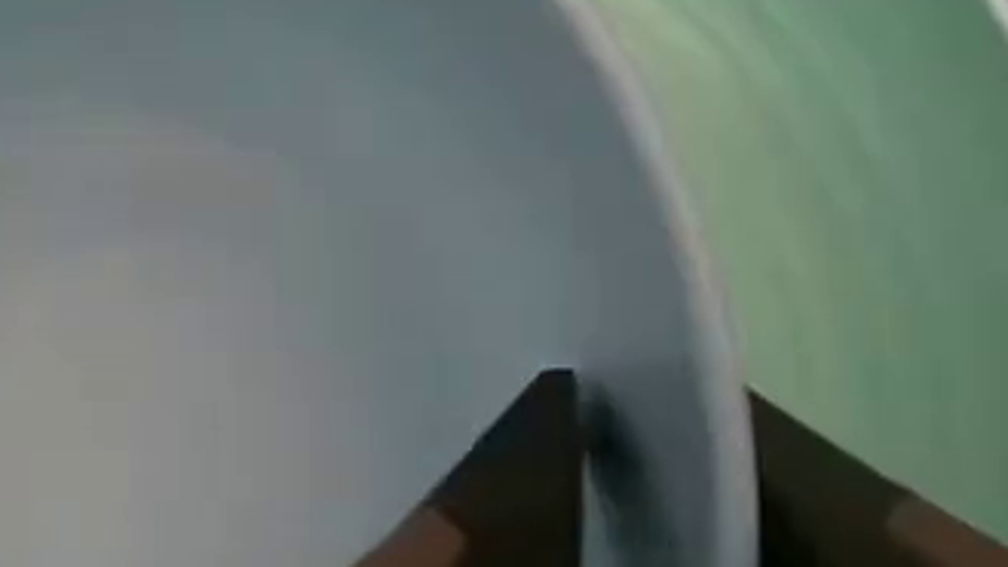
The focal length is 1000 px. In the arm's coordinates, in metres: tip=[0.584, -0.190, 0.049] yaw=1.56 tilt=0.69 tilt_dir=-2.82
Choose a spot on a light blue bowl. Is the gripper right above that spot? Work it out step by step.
Light blue bowl: pixel (1, 219)
Where the gripper would land: (620, 401)
Gap right in the picture ≈ -0.080 m
Gap up in the picture ≈ 0.025 m
Picture right, in the arm's axes = (cos(yaw), sin(yaw)) = (cos(1.56), sin(1.56)) = (0.011, 1.000)
Picture up, in the arm's axes = (-sin(yaw), cos(yaw)) = (-1.000, 0.011)
Move = gap right · picture right + gap up · picture up = -0.080 · (0.011, 1.000) + 0.025 · (-1.000, 0.011) = (-0.026, -0.080) m
Goal = tip + move = (0.584, -0.190) + (-0.026, -0.080) = (0.558, -0.270) m
Length of the move = √((-0.026)² + (-0.080)²) = 0.084 m
Lined up (within 0.02 m)? 0.084 ≥ 0.02, so no
